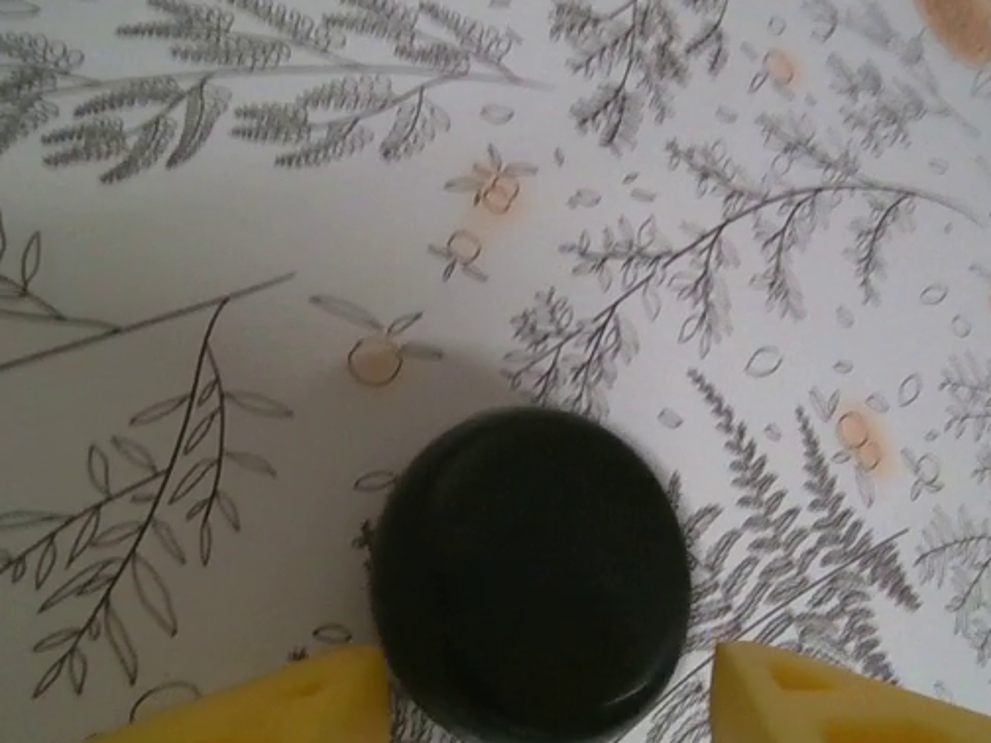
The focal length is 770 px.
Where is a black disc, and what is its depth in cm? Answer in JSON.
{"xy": [529, 576], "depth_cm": 10.0}
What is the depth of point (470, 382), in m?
0.129
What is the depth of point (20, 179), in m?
0.106
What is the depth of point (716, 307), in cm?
15.9
